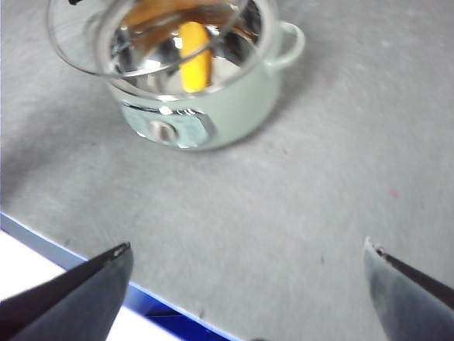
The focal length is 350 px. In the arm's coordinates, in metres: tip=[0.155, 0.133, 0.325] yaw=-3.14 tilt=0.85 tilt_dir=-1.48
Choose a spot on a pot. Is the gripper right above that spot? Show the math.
Pot: pixel (224, 101)
Going straight down, the gripper lands at: (276, 329)
Gap right in the picture ~ -0.056 m
Gap up in the picture ~ 0.247 m
Picture right, in the arm's axes = (cos(yaw), sin(yaw)) = (cos(-3.14), sin(-3.14)) = (-1.000, -0.002)
Picture up, in the arm's axes = (-sin(yaw), cos(yaw)) = (0.002, -1.000)
Move = gap right * picture right + gap up * picture up = -0.056 * (-1.000, -0.002) + 0.247 * (0.002, -1.000) = (0.056, -0.247) m
Goal = tip + move = (0.155, 0.133) + (0.056, -0.247) = (0.211, -0.114) m
Distance to move = sqrt(0.056**2 + (-0.247)**2) = 0.253 m
Lined up (within 0.02 m)? 0.253 >= 0.02, so no
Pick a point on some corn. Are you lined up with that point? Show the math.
Corn: pixel (194, 67)
Going straight down, the gripper lands at: (276, 329)
Gap right in the picture ~ -0.106 m
Gap up in the picture ~ 0.333 m
Picture right, in the arm's axes = (cos(yaw), sin(yaw)) = (cos(-3.14), sin(-3.14)) = (-1.000, -0.002)
Picture up, in the arm's axes = (-sin(yaw), cos(yaw)) = (0.002, -1.000)
Move = gap right * picture right + gap up * picture up = -0.106 * (-1.000, -0.002) + 0.333 * (0.002, -1.000) = (0.107, -0.333) m
Goal = tip + move = (0.155, 0.133) + (0.107, -0.333) = (0.262, -0.200) m
Distance to move = sqrt(0.107**2 + (-0.333)**2) = 0.350 m
Lined up (within 0.02 m)? 0.350 >= 0.02, so no
